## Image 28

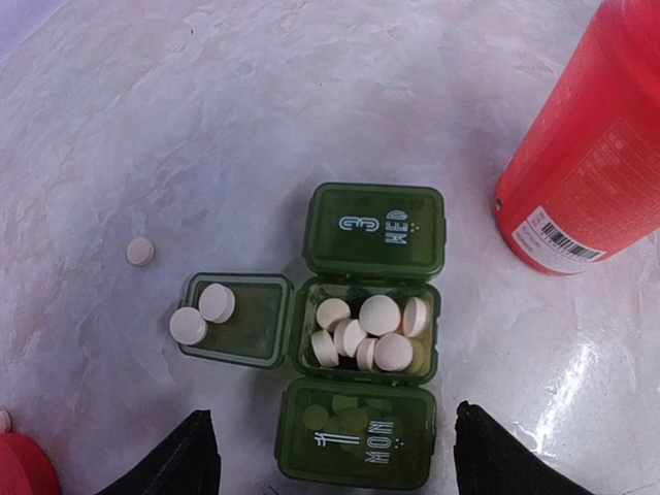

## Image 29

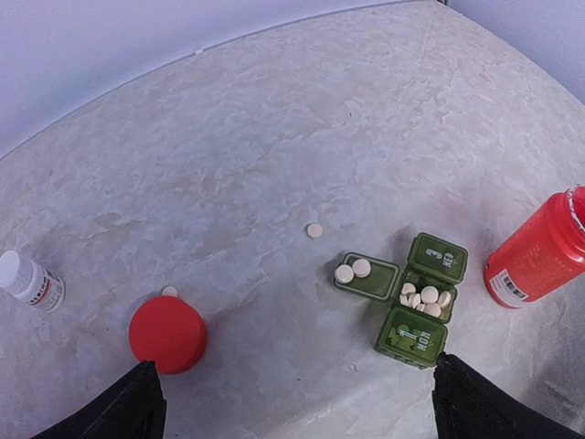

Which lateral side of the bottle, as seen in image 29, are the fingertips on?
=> right
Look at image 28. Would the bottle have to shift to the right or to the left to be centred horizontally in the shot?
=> left
